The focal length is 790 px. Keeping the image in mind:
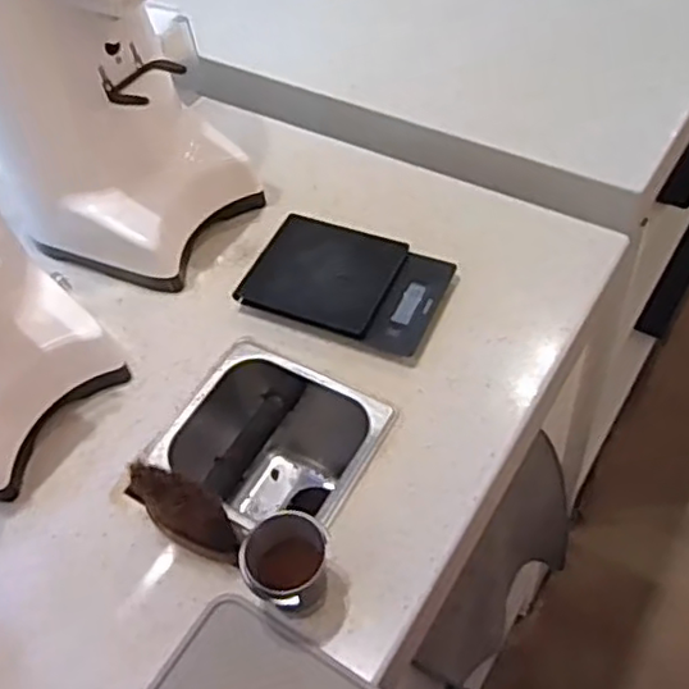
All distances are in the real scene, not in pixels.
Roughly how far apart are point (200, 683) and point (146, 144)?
0.495 m

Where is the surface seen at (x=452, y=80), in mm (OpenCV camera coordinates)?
(134, -334, 972)

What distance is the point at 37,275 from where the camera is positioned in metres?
0.696

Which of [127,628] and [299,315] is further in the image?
[299,315]

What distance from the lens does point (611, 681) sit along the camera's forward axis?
1223mm

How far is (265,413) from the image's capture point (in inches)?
27.38

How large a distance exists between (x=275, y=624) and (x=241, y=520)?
8.6cm

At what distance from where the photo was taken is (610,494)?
1.391 metres

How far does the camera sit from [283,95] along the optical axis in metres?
0.968

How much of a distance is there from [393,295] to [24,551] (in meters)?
0.383

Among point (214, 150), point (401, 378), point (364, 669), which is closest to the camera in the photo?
point (364, 669)

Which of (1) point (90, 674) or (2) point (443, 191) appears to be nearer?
(1) point (90, 674)

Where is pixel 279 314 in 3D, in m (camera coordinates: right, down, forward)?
(-0.063, -0.030, 0.740)

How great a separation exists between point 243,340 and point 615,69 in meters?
0.589

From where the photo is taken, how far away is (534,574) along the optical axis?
1.265 m

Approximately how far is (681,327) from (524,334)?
39.25 inches

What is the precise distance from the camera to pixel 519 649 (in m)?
1.296

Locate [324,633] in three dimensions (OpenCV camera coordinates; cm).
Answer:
(-1.6, 20.5, 58.0)

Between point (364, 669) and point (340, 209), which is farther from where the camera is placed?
point (340, 209)

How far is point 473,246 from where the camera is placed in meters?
0.777

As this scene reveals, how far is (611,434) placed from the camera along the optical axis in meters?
1.449

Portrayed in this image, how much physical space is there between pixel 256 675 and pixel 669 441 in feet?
3.593

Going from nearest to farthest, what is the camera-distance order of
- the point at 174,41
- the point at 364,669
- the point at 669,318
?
the point at 364,669, the point at 174,41, the point at 669,318
